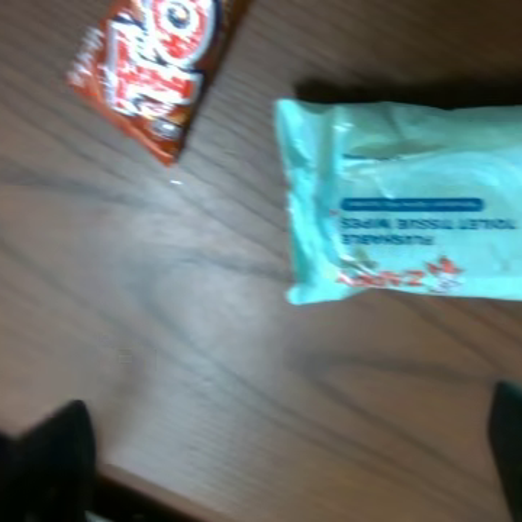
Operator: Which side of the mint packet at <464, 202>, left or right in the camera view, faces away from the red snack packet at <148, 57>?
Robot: right
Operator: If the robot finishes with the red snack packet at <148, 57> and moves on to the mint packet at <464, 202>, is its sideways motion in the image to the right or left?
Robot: right
